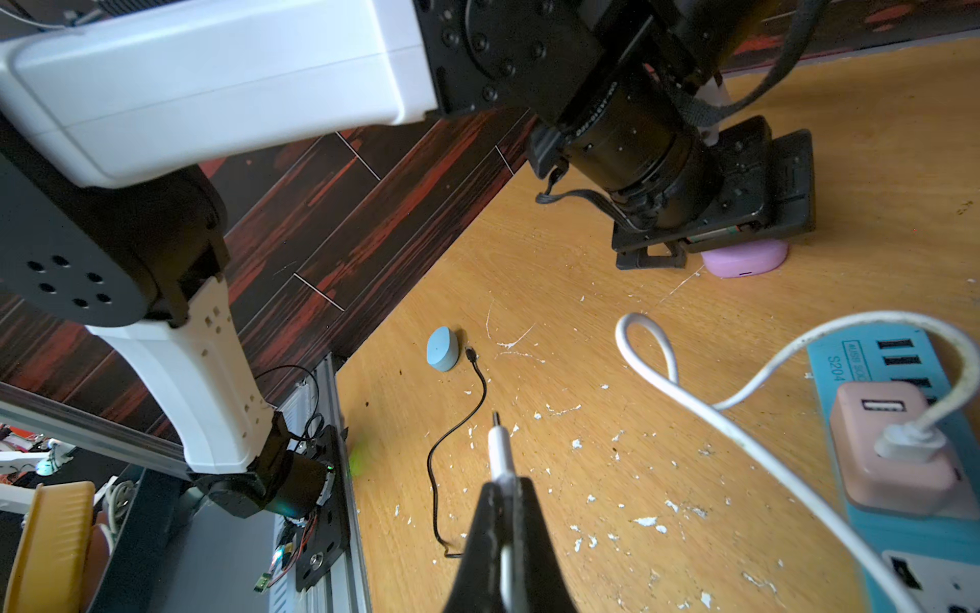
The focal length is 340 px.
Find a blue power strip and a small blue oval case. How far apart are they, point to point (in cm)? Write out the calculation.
Blue power strip: pixel (849, 356), depth ≈ 19.5 cm
Small blue oval case: pixel (444, 346), depth ≈ 44.5 cm
Difference in the image plane ≈ 26.9 cm
Depth difference = 44.5 - 19.5 = 25.0 cm
Total distance = √(difference in the image plane² + depth difference²) = √(26.9² + 25.0²) = 36.7 cm
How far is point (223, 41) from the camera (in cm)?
14.0
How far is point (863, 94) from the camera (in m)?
0.325
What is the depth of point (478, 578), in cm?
6.5
